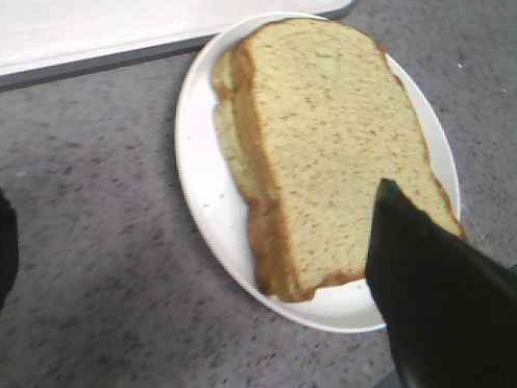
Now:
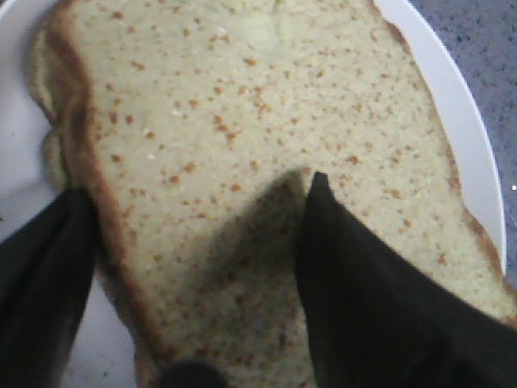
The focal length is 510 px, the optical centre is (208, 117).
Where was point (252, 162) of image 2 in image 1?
[322, 121]
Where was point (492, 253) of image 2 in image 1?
[446, 199]
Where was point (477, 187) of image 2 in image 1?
[447, 183]
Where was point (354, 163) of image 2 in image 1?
[374, 134]
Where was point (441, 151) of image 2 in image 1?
[419, 141]
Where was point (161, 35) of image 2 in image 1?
[286, 57]
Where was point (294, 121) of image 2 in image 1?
[344, 107]
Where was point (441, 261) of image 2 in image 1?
[416, 193]
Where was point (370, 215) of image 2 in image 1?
[381, 160]
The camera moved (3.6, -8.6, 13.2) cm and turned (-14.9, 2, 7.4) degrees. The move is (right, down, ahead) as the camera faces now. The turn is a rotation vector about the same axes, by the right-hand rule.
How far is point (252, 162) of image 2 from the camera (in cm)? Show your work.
Match in image 1: (322, 121)
Lens distortion: small
Corrected for the turn = (322, 121) rotated by (14.9, -2, -7.4) degrees = (298, -28)
Disparity in y = -28 - 162 = -190 px
Pixels from centre = -28 - 117 = -145 px
Depth = (focal length * move down - pixels from centre * move ahead) / disparity = (510 * (-8.6) - (-145) * 13.2) / (-190) = (-4386 - (-1914)) / (-190) = -2472 / (-190) = 13.0 cm
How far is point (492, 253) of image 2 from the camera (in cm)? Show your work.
Match in image 1: (446, 199)
Lens distortion: small
Corrected for the turn = (446, 199) rotated by (14.9, -2, -7.4) degrees = (425, 36)
Disparity in y = 36 - 253 = -217 px
Pixels from centre = 36 - 117 = -81 px
Depth = (focal length * move down - pixels from centre * move ahead) / disparity = (510 * (-8.6) - (-81) * 13.2) / (-217) = (-4386 - (-1069.2)) / (-217) = -3316.8 / (-217) = 15.3 cm
